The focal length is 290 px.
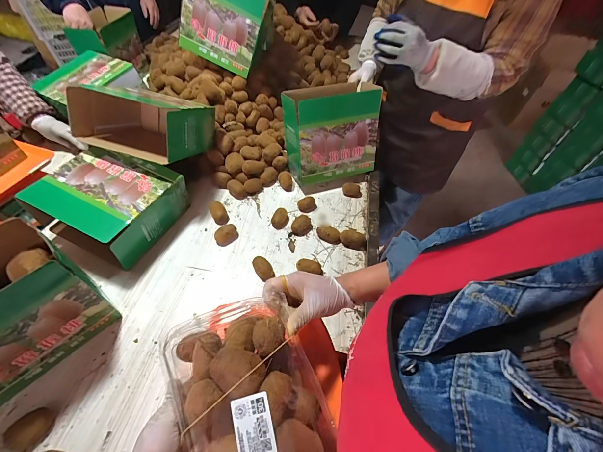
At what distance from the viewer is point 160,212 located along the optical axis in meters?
0.706

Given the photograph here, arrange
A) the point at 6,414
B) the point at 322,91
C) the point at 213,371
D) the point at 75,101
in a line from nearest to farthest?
the point at 213,371 < the point at 6,414 < the point at 75,101 < the point at 322,91

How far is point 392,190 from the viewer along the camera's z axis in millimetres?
1237

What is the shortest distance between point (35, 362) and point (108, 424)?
0.553 ft

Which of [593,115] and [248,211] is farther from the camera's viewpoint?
[593,115]

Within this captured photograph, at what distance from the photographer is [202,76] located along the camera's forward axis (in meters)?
0.966

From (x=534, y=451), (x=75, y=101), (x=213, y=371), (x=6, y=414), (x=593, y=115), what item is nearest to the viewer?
(x=534, y=451)

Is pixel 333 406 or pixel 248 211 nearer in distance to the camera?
pixel 333 406

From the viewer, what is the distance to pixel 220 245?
73.2cm

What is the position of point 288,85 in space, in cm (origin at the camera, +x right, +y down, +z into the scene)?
(-5.8, -64.7, 131.7)

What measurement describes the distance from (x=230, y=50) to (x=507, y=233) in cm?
102.4

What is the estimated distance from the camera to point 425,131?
1.044m

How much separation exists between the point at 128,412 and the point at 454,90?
104.7cm

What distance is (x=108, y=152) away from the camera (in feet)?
2.292

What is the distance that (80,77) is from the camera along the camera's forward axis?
95.8cm

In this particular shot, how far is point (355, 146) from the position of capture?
83.5 centimetres

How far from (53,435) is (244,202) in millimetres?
603

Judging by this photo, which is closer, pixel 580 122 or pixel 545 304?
pixel 545 304

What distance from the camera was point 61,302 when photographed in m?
0.476

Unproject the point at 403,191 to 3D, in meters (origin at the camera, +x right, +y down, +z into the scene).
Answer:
(0.438, -0.149, 1.239)

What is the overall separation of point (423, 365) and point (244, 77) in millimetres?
1054

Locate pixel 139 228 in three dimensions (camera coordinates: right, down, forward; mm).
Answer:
(-369, 5, 654)

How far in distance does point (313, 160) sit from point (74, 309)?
2.061 feet
